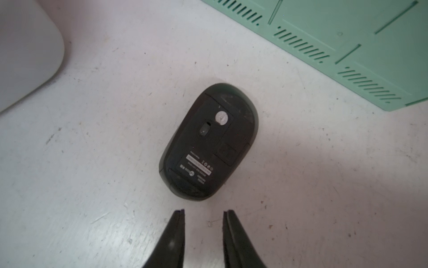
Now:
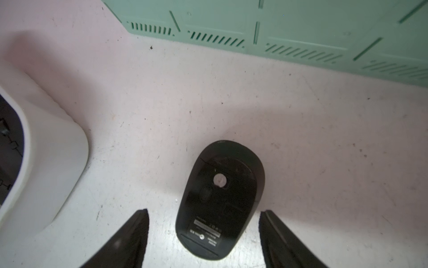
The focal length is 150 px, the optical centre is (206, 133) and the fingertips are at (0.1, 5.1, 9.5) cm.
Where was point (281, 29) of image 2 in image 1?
[296, 13]
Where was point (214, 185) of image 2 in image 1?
[215, 121]
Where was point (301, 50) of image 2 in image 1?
[302, 42]
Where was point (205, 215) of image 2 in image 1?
[200, 152]
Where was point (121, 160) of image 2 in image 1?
[103, 85]
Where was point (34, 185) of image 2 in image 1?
out of view
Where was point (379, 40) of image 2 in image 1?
[357, 47]
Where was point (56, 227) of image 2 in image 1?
out of view
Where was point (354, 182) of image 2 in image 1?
[319, 157]
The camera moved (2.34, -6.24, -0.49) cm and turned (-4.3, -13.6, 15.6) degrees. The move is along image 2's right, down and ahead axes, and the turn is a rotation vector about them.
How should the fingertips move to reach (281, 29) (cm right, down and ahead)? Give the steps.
In image 1: (296, 13)
Lens distortion: small
With the camera's turn undone = (296, 13) rotated by (4.3, 13.6, -15.6) degrees = (313, -62)
Parallax in y = -62 - 29 = -91 px
Pixels from centre = -62 - 133 = -195 px
Depth = (focal length × move down - pixels from centre × move ahead) / parallax = (150 × (-6.24) - (-195) × (-0.49)) / (-91) = (-936 - 95.55) / (-91) = -1031.55 / (-91) = 11.3 cm
Right of the camera ≈ 5.7 cm
Down from the camera ≈ -7.4 cm
Offset = (right, down, depth) - fingertips = (5.7, -7.4, 11.3) - (0.1, 5.1, 9.5) = (5.6, -12.5, 1.8) cm
Between the fingers? no
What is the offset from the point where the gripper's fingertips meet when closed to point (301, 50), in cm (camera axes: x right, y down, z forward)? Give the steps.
In image 1: (302, 42)
Lens distortion: small
With the camera's turn undone = (302, 42) rotated by (4.3, 13.6, -15.6) degrees = (330, -29)
Parallax in y = -29 - 50 = -79 px
Pixels from centre = -29 - 133 = -162 px
Depth = (focal length × move down - pixels from centre × move ahead) / parallax = (150 × (-6.24) - (-162) × (-0.49)) / (-79) = (-936 - 79.38) / (-79) = -1015.38 / (-79) = 12.9 cm
Right of the camera ≈ 8.2 cm
Down from the camera ≈ -6.7 cm
Offset = (right, down, depth) - fingertips = (8.2, -6.7, 12.9) - (0.1, 5.1, 9.5) = (8.1, -11.8, 3.4) cm
Between the fingers? no
